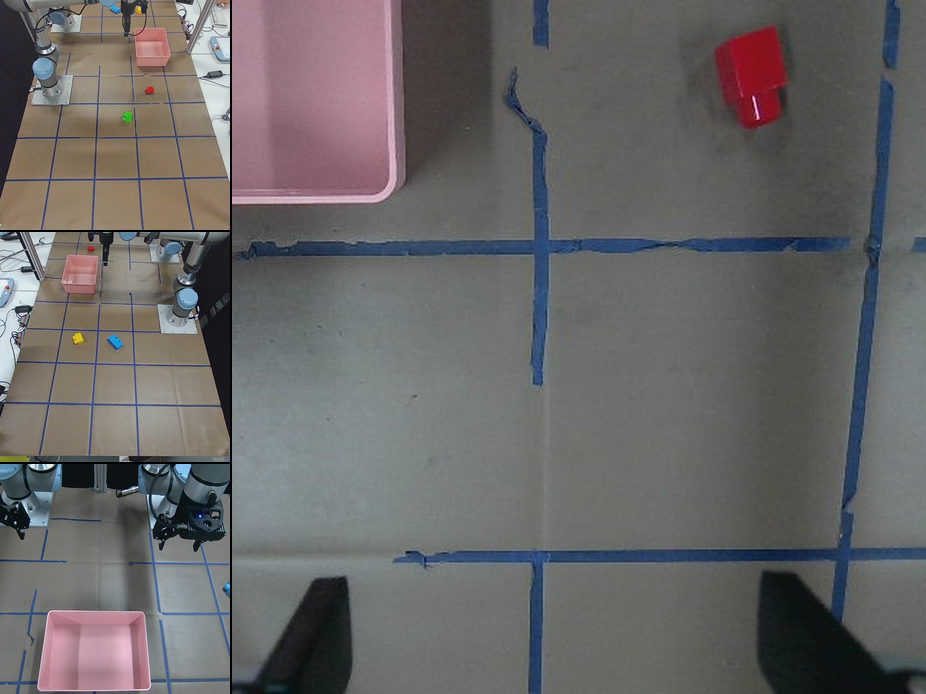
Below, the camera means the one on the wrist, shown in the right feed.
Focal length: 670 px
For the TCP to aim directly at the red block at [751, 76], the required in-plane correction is 15 cm to the right and 21 cm up.
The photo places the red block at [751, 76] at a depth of 43 cm.
